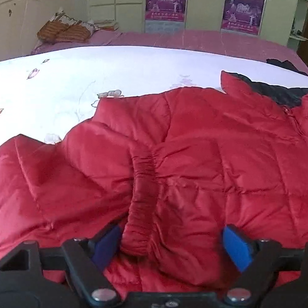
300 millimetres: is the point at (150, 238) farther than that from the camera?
No

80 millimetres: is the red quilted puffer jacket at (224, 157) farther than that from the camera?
Yes

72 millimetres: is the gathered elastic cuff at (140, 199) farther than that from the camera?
Yes

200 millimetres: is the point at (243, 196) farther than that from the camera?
No

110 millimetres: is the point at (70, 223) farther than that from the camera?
Yes

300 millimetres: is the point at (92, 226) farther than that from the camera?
No

